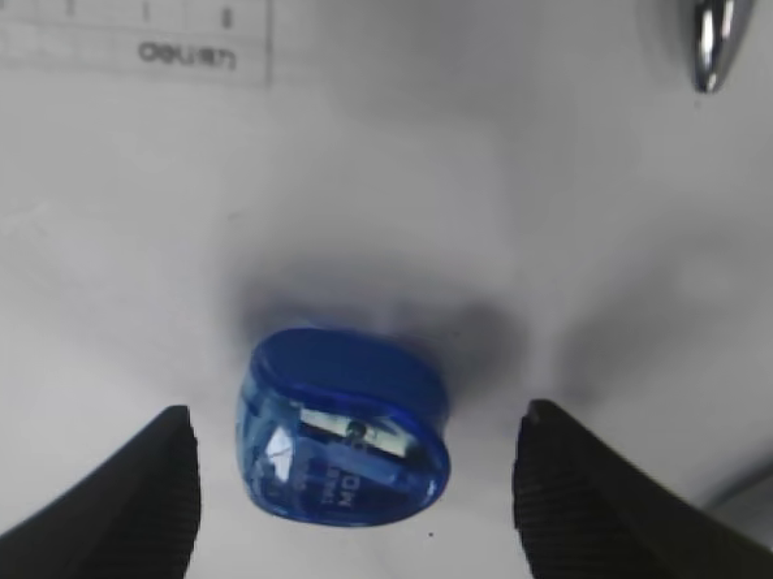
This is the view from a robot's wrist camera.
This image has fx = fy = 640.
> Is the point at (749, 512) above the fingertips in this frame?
No.
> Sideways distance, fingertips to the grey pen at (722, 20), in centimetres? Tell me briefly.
Something like 4.6 centimeters to the right.
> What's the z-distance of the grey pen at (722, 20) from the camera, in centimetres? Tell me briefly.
Maybe 8.0 centimeters.
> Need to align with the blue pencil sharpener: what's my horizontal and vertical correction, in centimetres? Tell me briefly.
Move the gripper 0.2 centimeters to the left and 0.7 centimeters up.
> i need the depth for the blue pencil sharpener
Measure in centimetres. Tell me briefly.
Close to 11.2 centimeters.
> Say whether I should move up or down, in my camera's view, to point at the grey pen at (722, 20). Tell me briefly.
Up, in the camera frame.
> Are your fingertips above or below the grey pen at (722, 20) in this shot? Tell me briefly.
In the shot, the fingertips are below the grey pen at (722, 20).
